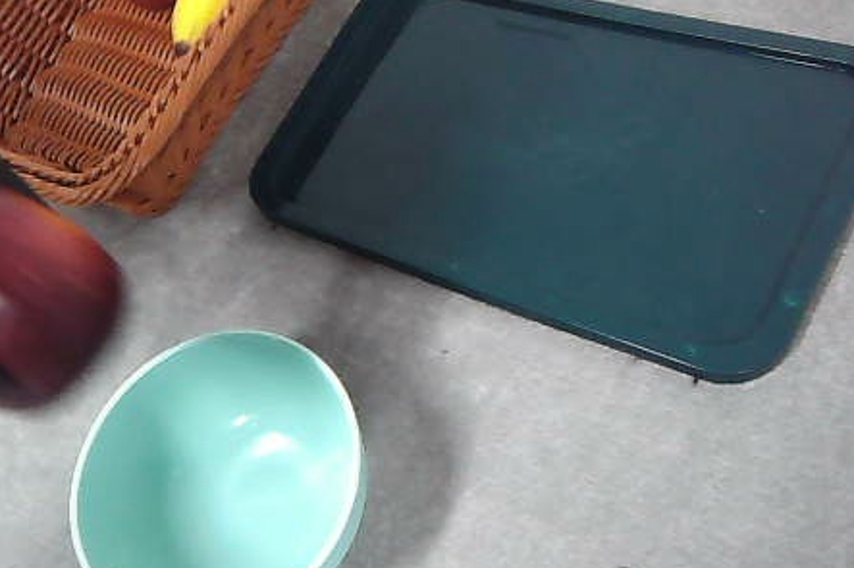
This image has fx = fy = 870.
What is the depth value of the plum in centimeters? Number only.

20.5

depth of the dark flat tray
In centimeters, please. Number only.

39.2

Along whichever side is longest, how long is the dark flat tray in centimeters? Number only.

27.0

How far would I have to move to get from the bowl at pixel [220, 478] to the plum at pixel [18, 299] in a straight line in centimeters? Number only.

18.3

